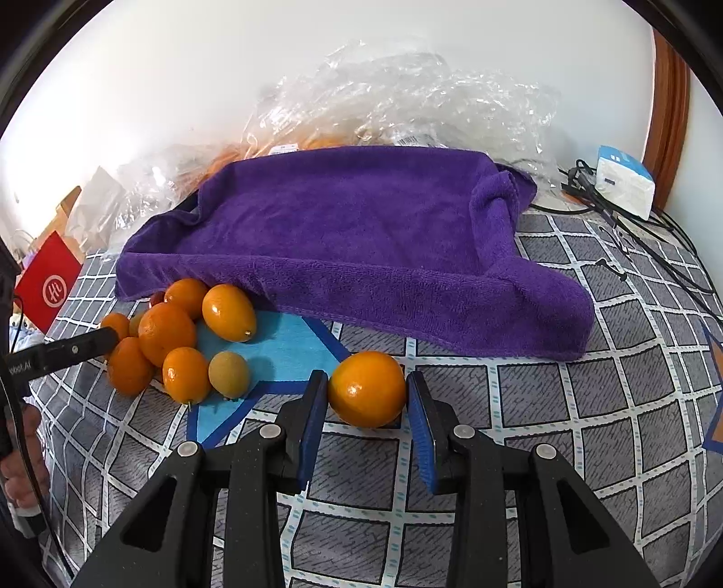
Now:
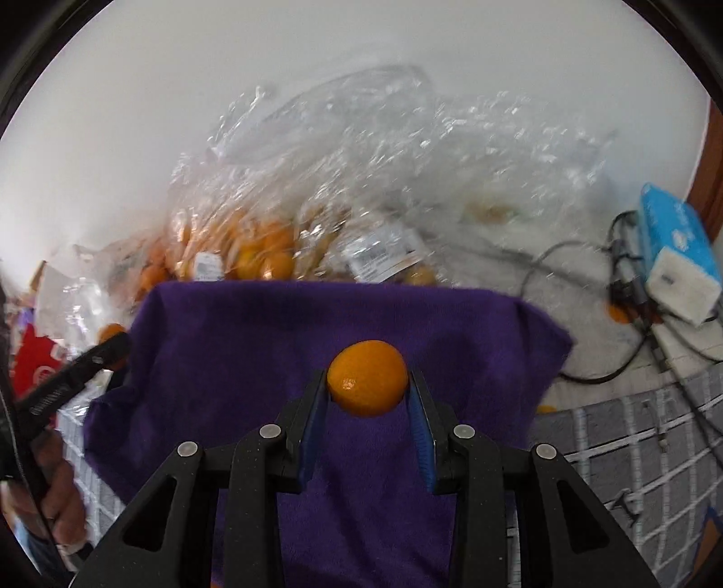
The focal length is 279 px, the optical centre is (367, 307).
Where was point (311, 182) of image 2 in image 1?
[365, 113]
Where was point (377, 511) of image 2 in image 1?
[416, 244]
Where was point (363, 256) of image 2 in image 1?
[402, 141]
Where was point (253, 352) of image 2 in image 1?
[317, 189]
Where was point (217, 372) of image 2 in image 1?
[284, 200]
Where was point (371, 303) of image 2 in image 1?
[408, 156]
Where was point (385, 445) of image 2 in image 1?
[419, 214]
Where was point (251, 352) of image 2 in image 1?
[316, 189]
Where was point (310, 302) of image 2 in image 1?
[367, 157]
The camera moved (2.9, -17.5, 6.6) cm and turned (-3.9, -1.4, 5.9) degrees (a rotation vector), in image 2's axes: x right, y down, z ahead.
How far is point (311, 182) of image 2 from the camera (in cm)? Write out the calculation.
Same point in image 1: (365, 113)
Lens distortion: too large to triangulate
Depth ≈ 23.2 cm
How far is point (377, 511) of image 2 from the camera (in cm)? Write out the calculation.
Same point in image 1: (416, 244)
Lens distortion: too large to triangulate
Depth ≈ 12.5 cm
